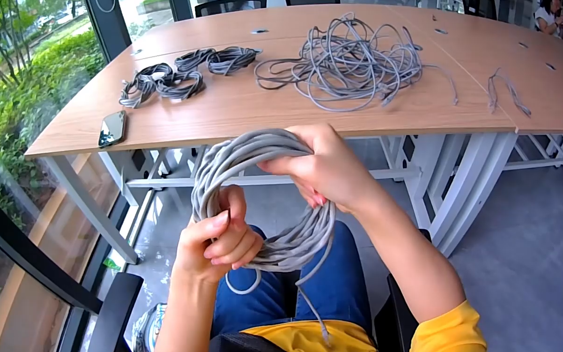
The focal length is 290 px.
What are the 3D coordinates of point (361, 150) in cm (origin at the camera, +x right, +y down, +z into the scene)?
(60.3, -18.3, 210.2)

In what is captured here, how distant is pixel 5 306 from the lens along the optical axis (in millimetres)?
692

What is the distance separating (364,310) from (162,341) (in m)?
0.42

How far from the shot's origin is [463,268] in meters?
1.08

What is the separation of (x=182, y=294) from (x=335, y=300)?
356mm

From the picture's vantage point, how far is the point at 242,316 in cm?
52.7

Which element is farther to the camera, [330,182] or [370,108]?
[370,108]

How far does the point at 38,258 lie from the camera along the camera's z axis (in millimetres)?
702

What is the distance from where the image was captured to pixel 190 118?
66.4cm

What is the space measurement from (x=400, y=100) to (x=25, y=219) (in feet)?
5.60

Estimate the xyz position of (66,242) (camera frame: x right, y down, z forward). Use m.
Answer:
(-1.062, 0.352, 1.126)

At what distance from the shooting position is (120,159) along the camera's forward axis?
110.4cm

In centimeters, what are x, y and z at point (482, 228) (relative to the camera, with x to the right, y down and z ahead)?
(94.3, 25.0, 109.1)

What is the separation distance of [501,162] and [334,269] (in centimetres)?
62.7

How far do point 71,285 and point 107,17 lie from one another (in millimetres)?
1283

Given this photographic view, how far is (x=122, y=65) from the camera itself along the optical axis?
1053 mm

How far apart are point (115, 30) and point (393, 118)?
1.35 meters

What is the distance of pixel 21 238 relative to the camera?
622 mm

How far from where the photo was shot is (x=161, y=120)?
2.193ft
